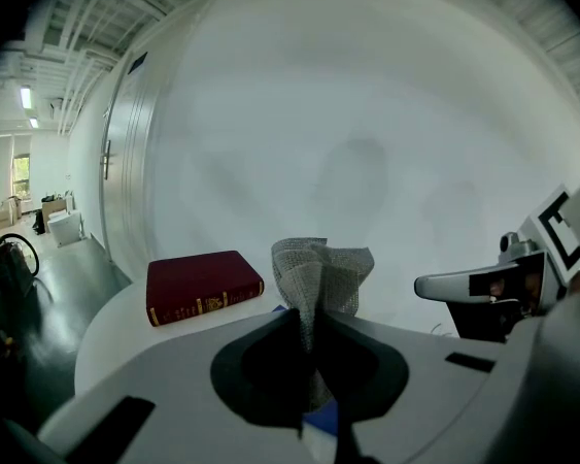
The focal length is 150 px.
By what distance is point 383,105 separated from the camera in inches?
12.79

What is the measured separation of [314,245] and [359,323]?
0.069m

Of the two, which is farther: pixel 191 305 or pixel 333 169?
pixel 333 169

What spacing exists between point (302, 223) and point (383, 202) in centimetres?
24.7

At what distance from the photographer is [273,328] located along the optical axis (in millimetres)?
77

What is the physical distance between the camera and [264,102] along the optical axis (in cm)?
41.7

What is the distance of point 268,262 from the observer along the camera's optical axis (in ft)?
1.771

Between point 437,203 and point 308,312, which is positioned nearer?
point 308,312

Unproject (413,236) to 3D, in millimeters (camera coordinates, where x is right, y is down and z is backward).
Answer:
(365, 14, -382)

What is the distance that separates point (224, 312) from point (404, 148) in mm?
592

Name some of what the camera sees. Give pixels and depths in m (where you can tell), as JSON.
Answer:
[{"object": "grey mesh cloth", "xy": [319, 273]}, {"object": "book", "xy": [203, 286], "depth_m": 0.265}]

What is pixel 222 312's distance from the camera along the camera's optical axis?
0.266 m

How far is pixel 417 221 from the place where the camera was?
370mm

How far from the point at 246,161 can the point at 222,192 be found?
14.4 cm

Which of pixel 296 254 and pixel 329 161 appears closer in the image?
pixel 296 254

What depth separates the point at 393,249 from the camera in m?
0.409

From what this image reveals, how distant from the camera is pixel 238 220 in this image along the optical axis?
53.5 centimetres

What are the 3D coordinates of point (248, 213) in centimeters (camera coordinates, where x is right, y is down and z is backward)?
(-13.9, -6.1, -51.9)
